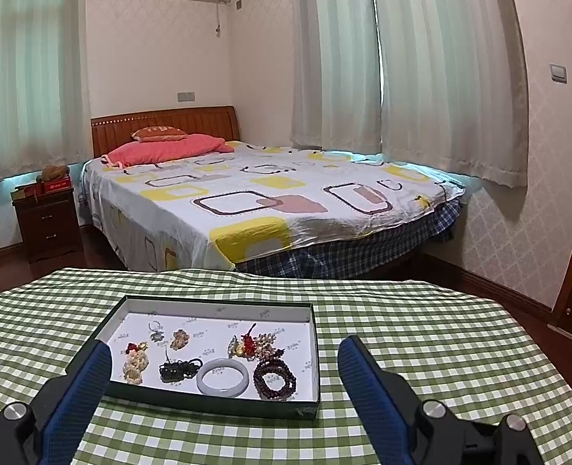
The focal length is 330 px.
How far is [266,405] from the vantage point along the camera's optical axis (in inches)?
13.01

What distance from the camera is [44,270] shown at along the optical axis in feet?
5.60

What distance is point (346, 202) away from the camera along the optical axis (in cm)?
114.5

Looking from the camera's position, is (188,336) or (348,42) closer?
(188,336)

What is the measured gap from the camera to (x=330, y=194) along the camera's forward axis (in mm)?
1174

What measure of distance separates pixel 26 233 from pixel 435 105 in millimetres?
2684

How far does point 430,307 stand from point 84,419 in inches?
24.54

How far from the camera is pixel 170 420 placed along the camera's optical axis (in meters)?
0.32

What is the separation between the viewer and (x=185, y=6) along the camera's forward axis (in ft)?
8.00

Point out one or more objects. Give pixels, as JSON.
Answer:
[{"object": "pale jade-coloured bangle", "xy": [223, 375]}, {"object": "coiled dark reddish-brown bead bracelet", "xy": [276, 380]}, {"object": "small silver ring charm", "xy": [155, 328]}]

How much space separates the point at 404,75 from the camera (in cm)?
161.6

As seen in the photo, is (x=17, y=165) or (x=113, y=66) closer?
(x=17, y=165)

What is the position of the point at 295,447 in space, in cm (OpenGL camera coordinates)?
(2.0, -23.4, -30.3)

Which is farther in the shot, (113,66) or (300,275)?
(113,66)

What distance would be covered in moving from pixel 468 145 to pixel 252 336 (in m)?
1.54

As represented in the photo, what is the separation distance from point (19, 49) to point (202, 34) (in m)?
1.69

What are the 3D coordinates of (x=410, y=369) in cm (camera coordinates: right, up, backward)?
(19.1, -19.2, -42.3)

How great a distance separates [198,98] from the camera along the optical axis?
2825mm
